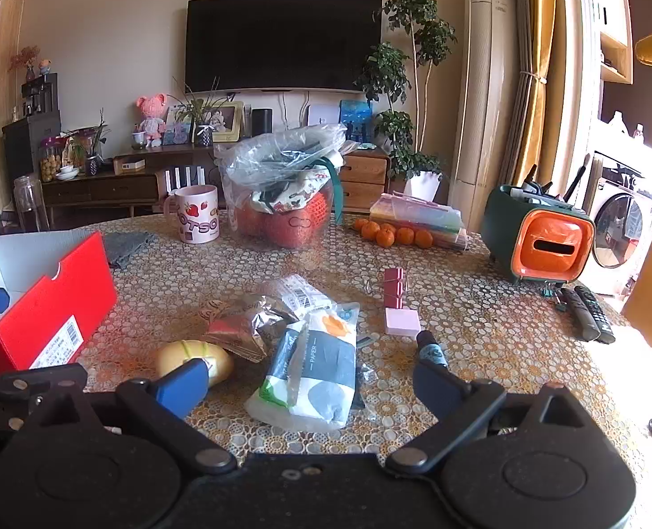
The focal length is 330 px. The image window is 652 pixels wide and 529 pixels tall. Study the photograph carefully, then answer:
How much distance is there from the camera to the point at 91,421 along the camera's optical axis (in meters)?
0.056

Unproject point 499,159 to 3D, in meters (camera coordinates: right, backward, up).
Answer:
(0.935, -1.563, 0.577)

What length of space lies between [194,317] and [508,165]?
65.77 inches

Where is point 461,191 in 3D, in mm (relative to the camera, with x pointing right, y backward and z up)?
(766, -1739, 417)

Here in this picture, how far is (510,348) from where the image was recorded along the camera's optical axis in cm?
36.9

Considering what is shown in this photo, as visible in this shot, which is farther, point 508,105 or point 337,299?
point 508,105

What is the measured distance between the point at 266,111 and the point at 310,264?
5.423ft

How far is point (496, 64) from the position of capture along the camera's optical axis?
4.387 ft

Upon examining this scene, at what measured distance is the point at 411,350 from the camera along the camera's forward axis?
0.363m

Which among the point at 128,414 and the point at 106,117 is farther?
the point at 106,117

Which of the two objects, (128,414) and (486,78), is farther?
(486,78)

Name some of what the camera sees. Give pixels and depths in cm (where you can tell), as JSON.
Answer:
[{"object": "grey cloth", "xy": [128, 245], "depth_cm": 54.6}, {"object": "foil snack bag", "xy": [248, 325], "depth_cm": 30.4}, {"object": "green-and-orange organiser", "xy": [539, 234], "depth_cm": 47.1}, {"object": "strawberry mug", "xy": [197, 214], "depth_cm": 55.8}, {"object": "yellow toy bottle", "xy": [176, 357]}, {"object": "small dark bottle", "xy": [432, 352]}]

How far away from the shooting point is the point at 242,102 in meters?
1.898

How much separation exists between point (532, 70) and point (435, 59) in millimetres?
558

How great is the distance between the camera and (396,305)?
16.34 inches

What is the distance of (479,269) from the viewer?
22.25 inches

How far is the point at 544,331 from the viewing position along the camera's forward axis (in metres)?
0.400

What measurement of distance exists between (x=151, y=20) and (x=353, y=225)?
2.222 metres
